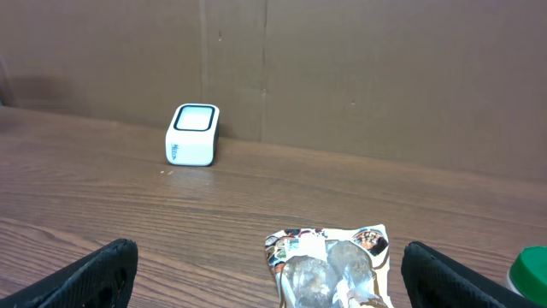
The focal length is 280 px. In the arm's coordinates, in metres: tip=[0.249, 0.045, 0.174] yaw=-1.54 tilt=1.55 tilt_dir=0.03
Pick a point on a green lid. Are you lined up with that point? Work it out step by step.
Green lid: pixel (528, 269)
Going straight down, the gripper lands: below the image
Offset right in the image ≈ 0.226 m
Offset up in the image ≈ 0.099 m
Image right, in the arm's axes = (cos(yaw), sin(yaw)) = (cos(-1.54), sin(-1.54)) = (0.031, -1.000)
Image up, in the arm's axes = (-sin(yaw), cos(yaw)) = (1.000, 0.031)
Move = offset right × image right + offset up × image up = 0.226 × (0.031, -1.000) + 0.099 × (1.000, 0.031) = (0.106, -0.223) m
Target = tip + move = (0.249, 0.045) + (0.106, -0.223) = (0.355, -0.178) m
Length of the move = √(0.106² + (-0.223)²) = 0.247 m
Lined up (within 0.02 m)? 0.247 ≥ 0.02, so no
